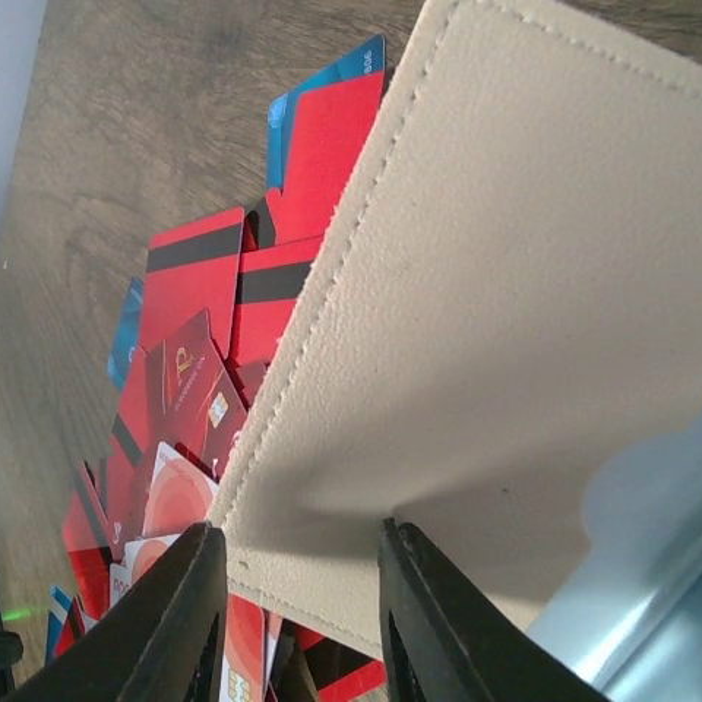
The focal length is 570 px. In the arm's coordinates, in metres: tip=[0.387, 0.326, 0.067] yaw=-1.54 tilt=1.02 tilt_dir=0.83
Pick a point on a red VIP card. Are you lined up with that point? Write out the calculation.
Red VIP card: pixel (274, 274)
Spot straight below the gripper: (307, 556)
Error right in the picture ~ -0.063 m
Error up in the picture ~ 0.075 m
Picture right, in the arm's axes = (cos(yaw), sin(yaw)) = (cos(-1.54), sin(-1.54)) = (0.031, -1.000)
Picture up, in the arm's axes = (-sin(yaw), cos(yaw)) = (1.000, 0.031)
Move = error right * picture right + error up * picture up = -0.063 * (0.031, -1.000) + 0.075 * (1.000, 0.031) = (0.073, 0.065) m
Goal = tip + move = (0.387, 0.326) + (0.073, 0.065) = (0.460, 0.391) m
Length of the move = sqrt(0.073**2 + 0.065**2) = 0.098 m
Lined up (within 0.02 m)? 0.098 >= 0.02, so no
